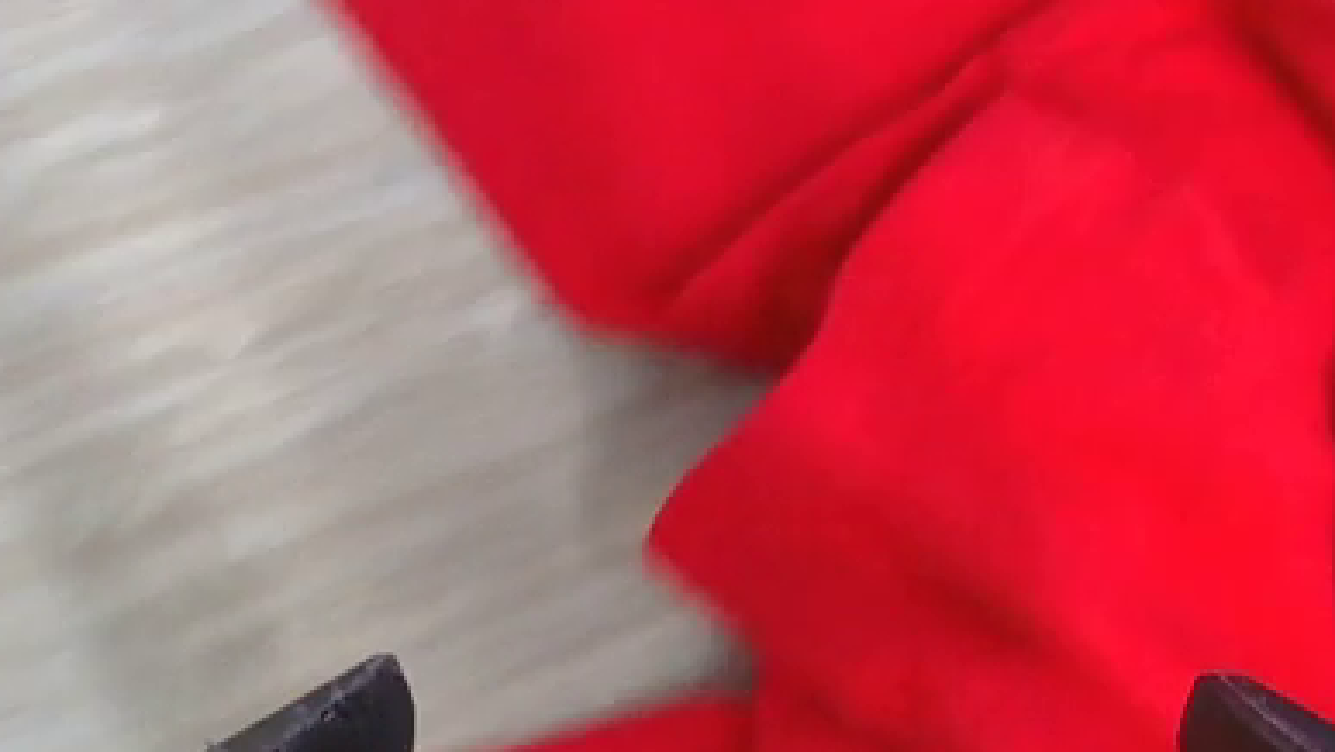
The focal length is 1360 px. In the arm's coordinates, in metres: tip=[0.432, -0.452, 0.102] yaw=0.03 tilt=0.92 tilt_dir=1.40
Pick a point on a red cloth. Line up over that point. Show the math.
Red cloth: pixel (1205, 325)
Going straight down, the gripper lands at: (695, 648)
Gap right in the picture ≈ 0.078 m
Gap up in the picture ≈ 0.052 m
Picture right, in the arm's axes = (cos(yaw), sin(yaw)) = (cos(0.03), sin(0.03)) = (1.000, 0.030)
Picture up, in the arm's axes = (-sin(yaw), cos(yaw)) = (-0.030, 1.000)
Move = gap right × picture right + gap up × picture up = 0.078 × (1.000, 0.030) + 0.052 × (-0.030, 1.000) = (0.076, 0.054) m
Target = tip + move = (0.432, -0.452) + (0.076, 0.054) = (0.508, -0.398) m
Distance to move = √(0.076² + 0.054²) = 0.093 m
Lined up before the move (within 0.02 m)? 0.093 ≥ 0.02, so no
